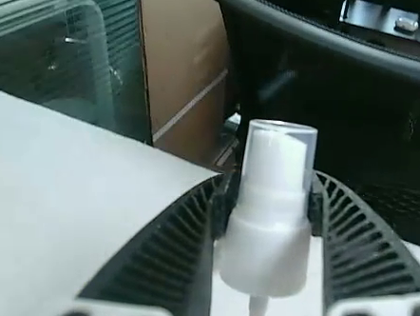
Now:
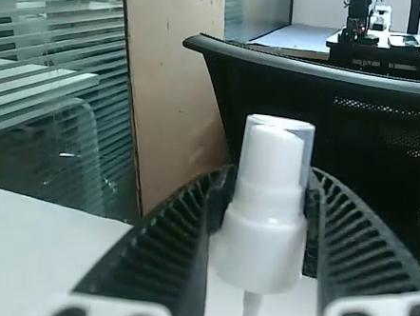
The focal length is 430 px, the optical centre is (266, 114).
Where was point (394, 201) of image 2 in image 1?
[377, 132]
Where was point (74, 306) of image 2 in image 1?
on the gripper
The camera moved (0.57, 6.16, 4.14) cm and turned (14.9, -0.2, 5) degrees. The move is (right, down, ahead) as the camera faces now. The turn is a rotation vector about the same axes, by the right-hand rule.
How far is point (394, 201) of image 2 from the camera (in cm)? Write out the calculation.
Same point in image 1: (377, 132)
Lens distortion: small
Corrected for the turn = (377, 132) rotated by (-14.9, 0.2, -5) degrees = (390, 237)
Parallax in y = 237 - 201 = 36 px
Pixels from centre = 237 - 114 = 123 px
Depth = (focal length · move down - pixels from centre · move ahead) / parallax = (430 · 6.16 - 123 · 4.14) / 36 = (2648.8 - 509.22) / 36 = 2139.58 / 36 = 59.4 cm
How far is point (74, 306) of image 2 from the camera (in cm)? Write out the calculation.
Same point in image 1: it moves with the camera, so can't triangulate
Depth by eye ≈ 7.7 cm
